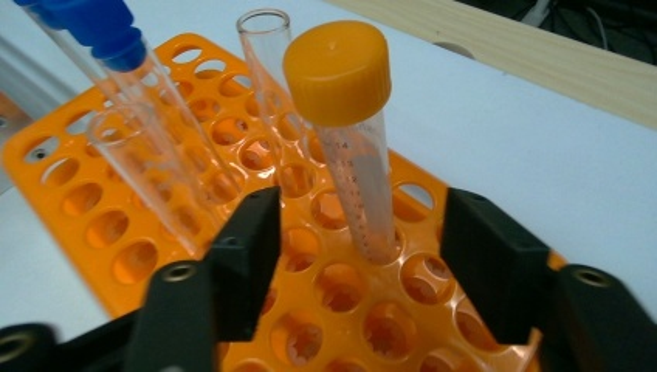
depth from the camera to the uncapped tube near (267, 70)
4.0 inches
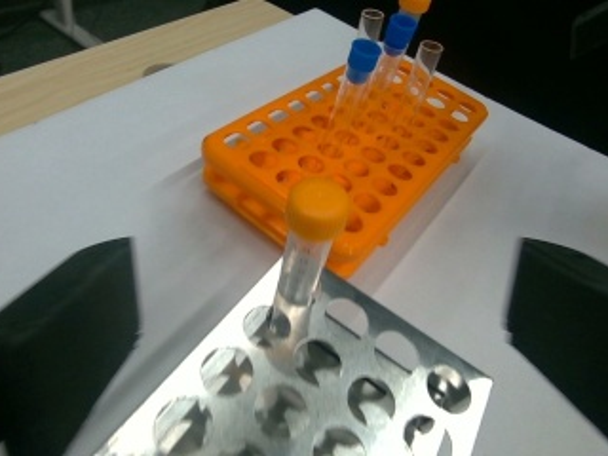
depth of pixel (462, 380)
6.6 inches
